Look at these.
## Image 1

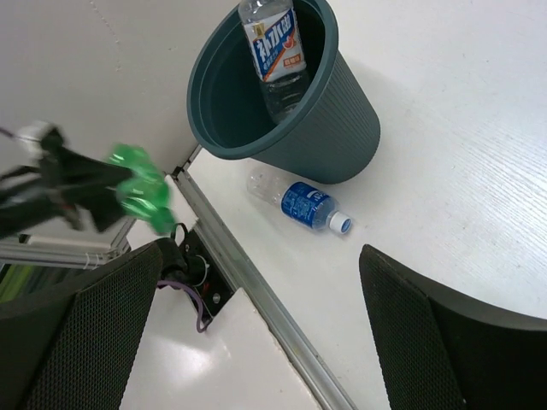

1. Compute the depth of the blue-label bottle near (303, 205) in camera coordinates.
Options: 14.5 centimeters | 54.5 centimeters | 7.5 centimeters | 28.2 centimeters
54.5 centimeters
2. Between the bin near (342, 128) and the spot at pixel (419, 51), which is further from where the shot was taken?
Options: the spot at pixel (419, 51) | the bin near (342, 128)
the spot at pixel (419, 51)
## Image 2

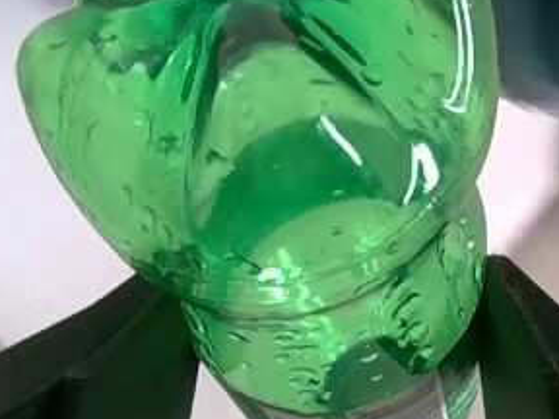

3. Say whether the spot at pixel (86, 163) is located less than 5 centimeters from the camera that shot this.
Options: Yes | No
No
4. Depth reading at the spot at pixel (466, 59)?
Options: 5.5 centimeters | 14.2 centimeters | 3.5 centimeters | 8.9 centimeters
8.9 centimeters
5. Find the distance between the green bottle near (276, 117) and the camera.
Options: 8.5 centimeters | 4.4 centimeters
8.5 centimeters
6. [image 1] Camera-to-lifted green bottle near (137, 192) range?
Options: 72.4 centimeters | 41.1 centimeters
41.1 centimeters
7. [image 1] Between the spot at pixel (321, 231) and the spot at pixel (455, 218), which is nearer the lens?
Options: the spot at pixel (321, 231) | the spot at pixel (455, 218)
the spot at pixel (455, 218)
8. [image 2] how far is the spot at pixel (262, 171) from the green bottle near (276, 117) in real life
0.7 centimeters
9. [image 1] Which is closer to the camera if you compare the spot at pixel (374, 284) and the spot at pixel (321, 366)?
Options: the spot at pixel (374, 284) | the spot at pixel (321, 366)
the spot at pixel (374, 284)
